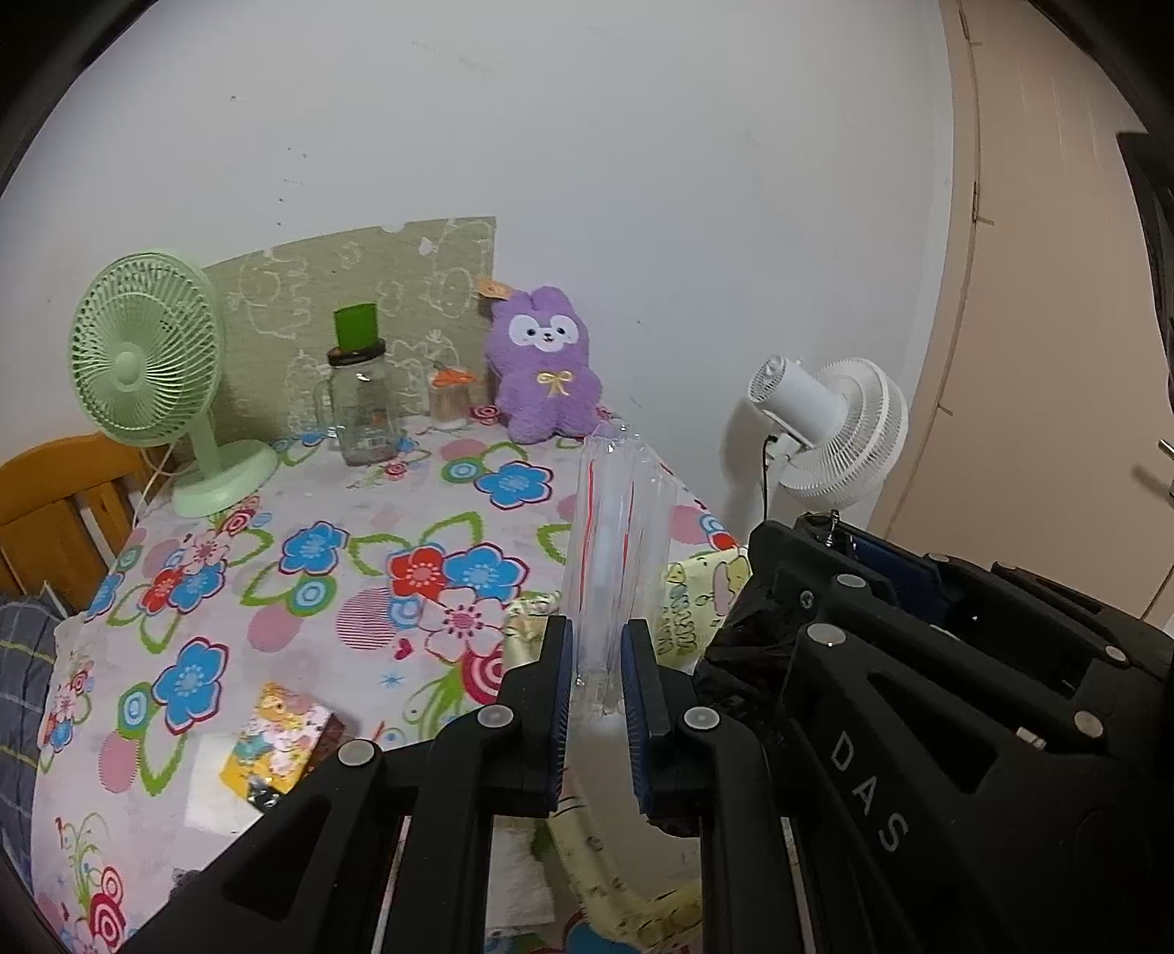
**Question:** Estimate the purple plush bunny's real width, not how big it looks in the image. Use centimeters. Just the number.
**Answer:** 12.6

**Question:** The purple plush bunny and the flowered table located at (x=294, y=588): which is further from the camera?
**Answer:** purple plush bunny

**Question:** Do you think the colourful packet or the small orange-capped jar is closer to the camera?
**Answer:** colourful packet

